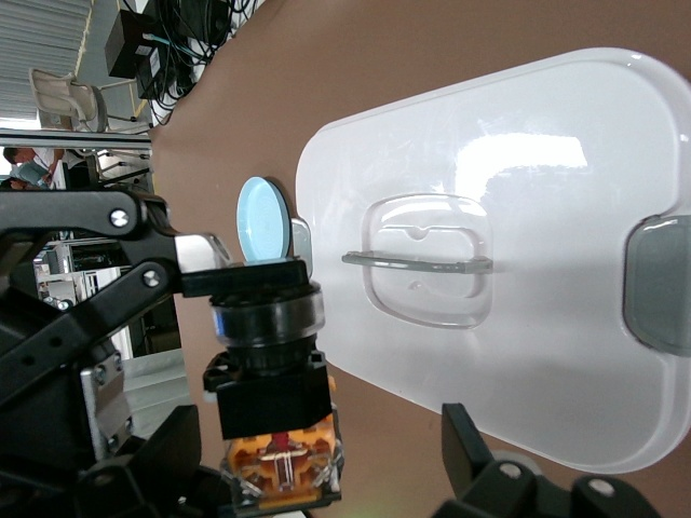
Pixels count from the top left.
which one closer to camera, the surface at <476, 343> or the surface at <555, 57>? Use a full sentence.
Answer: Out of the surface at <476, 343> and the surface at <555, 57>, closest to the camera is the surface at <555, 57>.
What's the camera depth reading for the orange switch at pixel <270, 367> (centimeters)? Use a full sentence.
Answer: The camera sees the orange switch at pixel <270, 367> at a depth of 13.0 cm.
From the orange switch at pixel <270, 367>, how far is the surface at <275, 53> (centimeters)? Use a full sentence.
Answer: The orange switch at pixel <270, 367> and the surface at <275, 53> are 68.6 cm apart.
